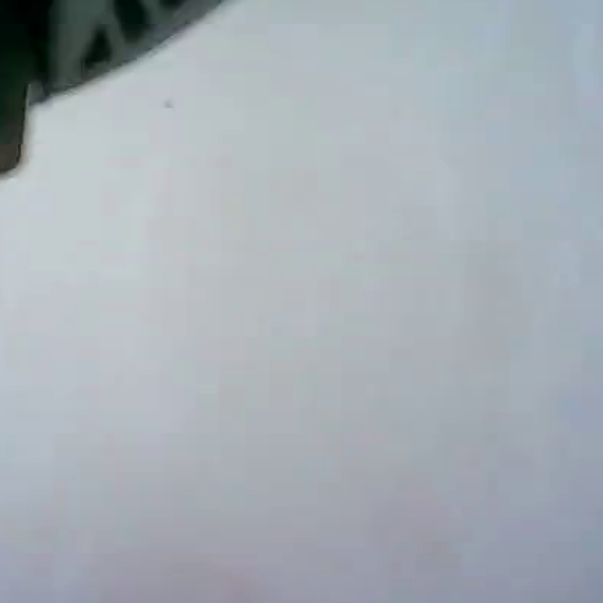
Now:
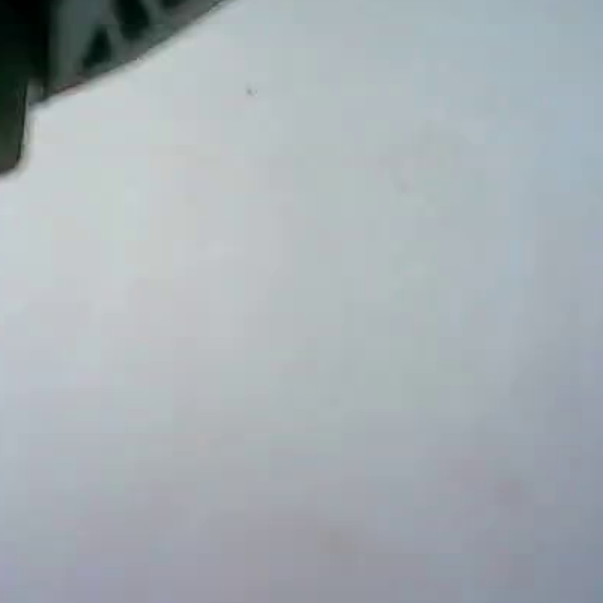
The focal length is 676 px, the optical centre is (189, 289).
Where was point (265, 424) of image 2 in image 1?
[305, 421]
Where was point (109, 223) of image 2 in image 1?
[164, 197]
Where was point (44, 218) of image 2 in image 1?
[94, 184]
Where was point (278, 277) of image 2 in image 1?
[340, 274]
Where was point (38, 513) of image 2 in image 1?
[66, 482]
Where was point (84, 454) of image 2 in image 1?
[118, 431]
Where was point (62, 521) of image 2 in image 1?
[90, 491]
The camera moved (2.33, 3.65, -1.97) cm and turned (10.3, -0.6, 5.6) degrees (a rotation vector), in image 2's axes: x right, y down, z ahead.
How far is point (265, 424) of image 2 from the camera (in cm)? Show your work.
In image 1: (305, 421)
Lens distortion: small
Corrected for the turn = (305, 421) rotated by (-10.3, 0.6, -5.6) degrees = (338, 540)
Shift in y = 540 - 424 = 116 px
Pixels from centre = 540 - 289 = 251 px
Depth = (focal length * move down - pixels from centre * move ahead) / shift = (676 * 3.65 - 251 * (-1.97)) / 116 = (2467.4 - (-494.47)) / 116 = 2961.87 / 116 = 25.5 cm
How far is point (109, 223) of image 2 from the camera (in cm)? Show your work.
In image 1: (164, 197)
Lens distortion: small
Corrected for the turn = (164, 197) rotated by (-10.3, 0.6, -5.6) degrees = (168, 321)
Shift in y = 321 - 223 = 98 px
Pixels from centre = 321 - 289 = 32 px
Depth = (focal length * move down - pixels from centre * move ahead) / shift = (676 * 3.65 - 32 * (-1.97)) / 98 = (2467.4 - (-63.04)) / 98 = 2530.44 / 98 = 25.8 cm
